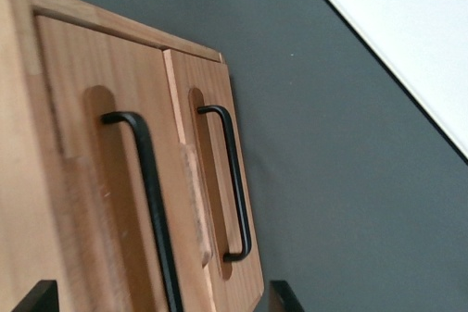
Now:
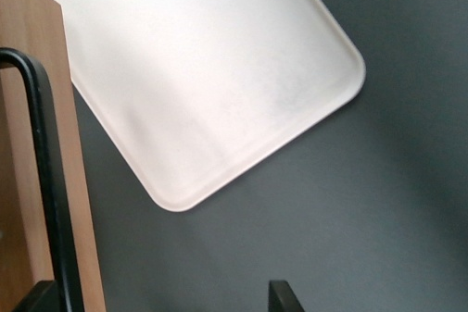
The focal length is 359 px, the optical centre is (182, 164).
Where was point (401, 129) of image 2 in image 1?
out of view
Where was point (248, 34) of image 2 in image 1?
out of view
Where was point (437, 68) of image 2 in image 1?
out of view
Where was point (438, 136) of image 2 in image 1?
out of view
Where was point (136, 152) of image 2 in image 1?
[455, 119]
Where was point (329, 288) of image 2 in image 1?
out of view
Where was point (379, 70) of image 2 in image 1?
out of view
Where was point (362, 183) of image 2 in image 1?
out of view
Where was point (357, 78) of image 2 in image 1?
out of view
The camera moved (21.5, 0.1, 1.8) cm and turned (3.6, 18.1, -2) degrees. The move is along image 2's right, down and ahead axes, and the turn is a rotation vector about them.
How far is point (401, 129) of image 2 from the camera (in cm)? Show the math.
Same point in image 1: out of view, so can't triangulate
Estimated depth ≈ 37.7 cm
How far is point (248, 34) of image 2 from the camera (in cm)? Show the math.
Same point in image 1: out of view, so can't triangulate
Estimated depth ≈ 39.8 cm
